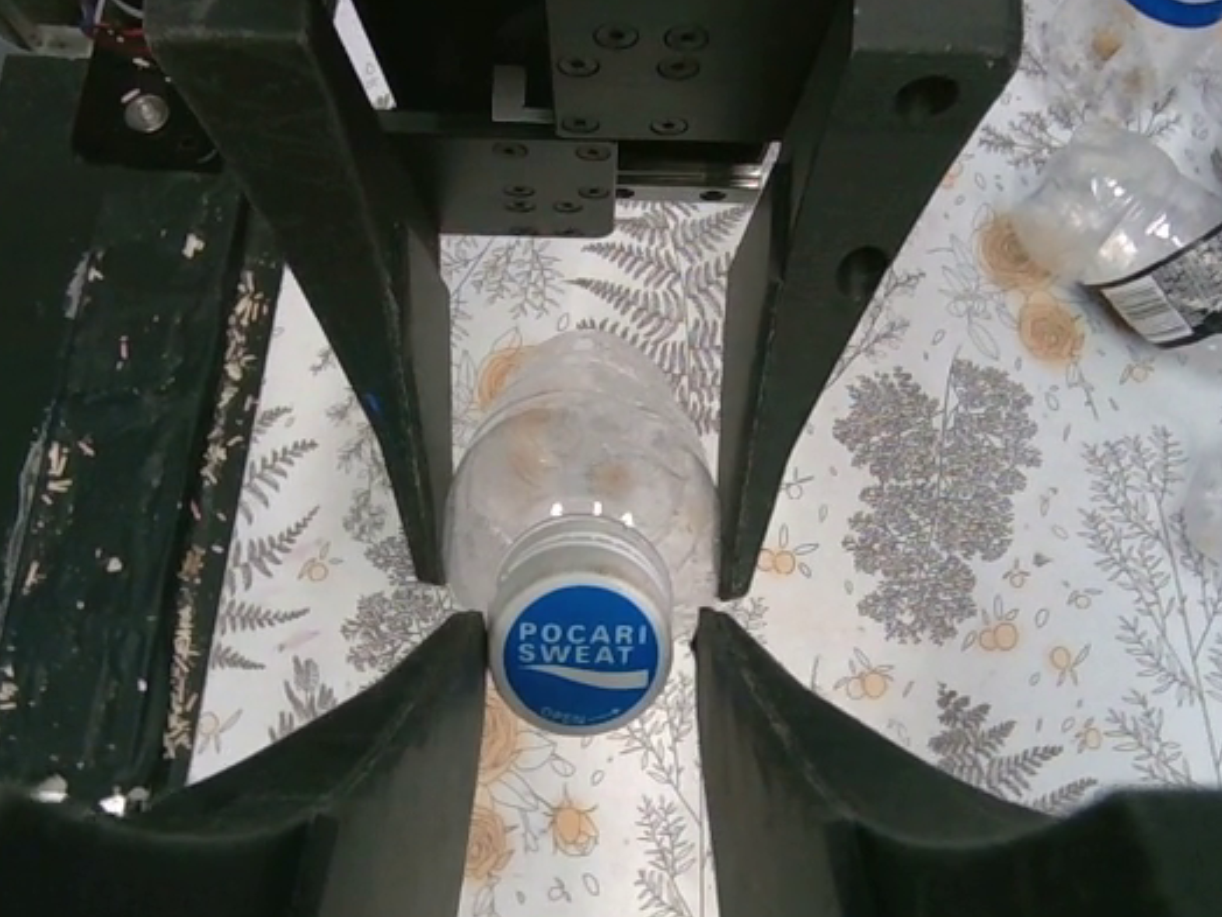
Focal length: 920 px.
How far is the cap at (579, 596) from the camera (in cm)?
15.5
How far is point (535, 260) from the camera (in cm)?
41.5
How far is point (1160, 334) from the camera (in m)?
0.39
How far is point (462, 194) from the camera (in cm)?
18.3
